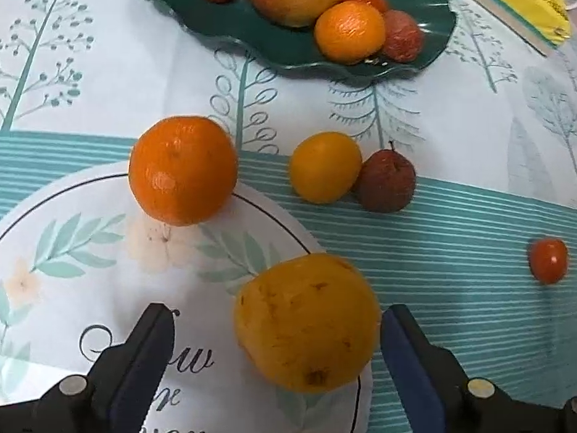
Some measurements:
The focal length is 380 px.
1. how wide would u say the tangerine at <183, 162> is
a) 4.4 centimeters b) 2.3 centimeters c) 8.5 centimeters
a
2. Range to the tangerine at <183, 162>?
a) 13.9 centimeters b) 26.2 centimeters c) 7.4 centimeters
a
